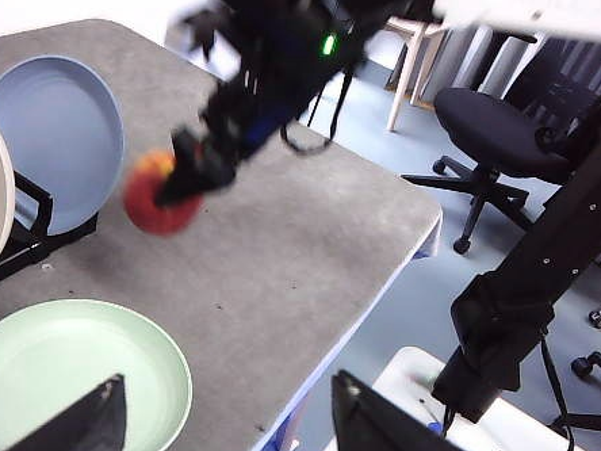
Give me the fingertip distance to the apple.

Roughly 0.445 meters

